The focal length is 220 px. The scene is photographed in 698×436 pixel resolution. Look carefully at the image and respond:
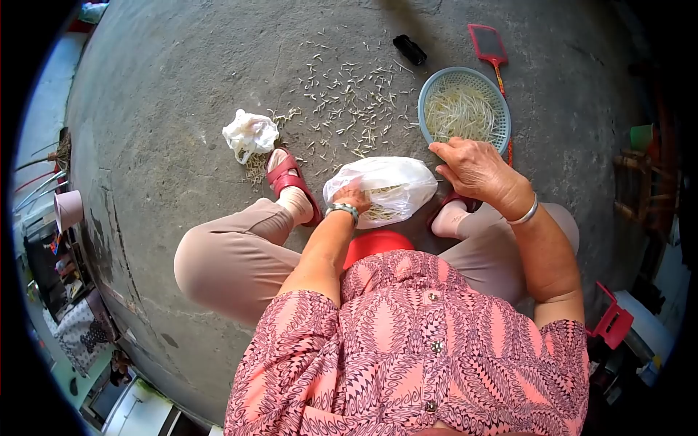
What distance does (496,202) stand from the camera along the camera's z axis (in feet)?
0.788

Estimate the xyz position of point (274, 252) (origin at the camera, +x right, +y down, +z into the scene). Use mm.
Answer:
(-128, 61, 333)

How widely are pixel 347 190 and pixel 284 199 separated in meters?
0.167

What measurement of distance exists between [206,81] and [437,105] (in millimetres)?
809

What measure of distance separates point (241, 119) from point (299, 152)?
212 millimetres

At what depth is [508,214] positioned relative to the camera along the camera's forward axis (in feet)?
0.772

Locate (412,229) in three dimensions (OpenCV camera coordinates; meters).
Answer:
(0.185, 0.052, 0.716)

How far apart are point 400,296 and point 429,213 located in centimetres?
48.1

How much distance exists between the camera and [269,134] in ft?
1.958

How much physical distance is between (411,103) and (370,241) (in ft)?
1.420

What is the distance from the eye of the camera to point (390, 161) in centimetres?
58.2

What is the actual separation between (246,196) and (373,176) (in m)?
0.428

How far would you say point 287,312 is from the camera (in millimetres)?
213

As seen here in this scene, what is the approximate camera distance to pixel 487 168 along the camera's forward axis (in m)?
0.247

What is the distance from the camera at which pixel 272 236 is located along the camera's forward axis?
0.392 metres

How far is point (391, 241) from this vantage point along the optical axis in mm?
649

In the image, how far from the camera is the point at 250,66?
1.853ft

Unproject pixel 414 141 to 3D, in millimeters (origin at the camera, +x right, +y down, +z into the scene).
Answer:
(171, -213, 624)
